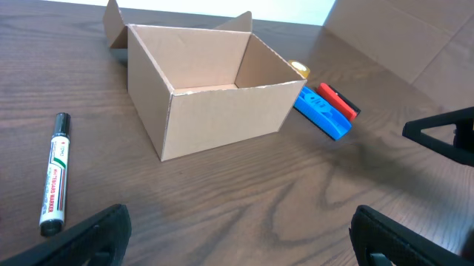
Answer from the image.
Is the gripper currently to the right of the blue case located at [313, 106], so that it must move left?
No.

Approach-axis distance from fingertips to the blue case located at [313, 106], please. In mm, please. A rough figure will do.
337 millimeters.

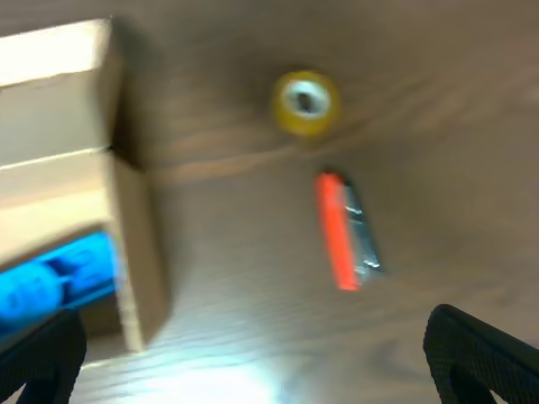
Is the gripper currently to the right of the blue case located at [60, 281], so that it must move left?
Yes.

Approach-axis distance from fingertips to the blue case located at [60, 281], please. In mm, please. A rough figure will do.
177 millimeters.

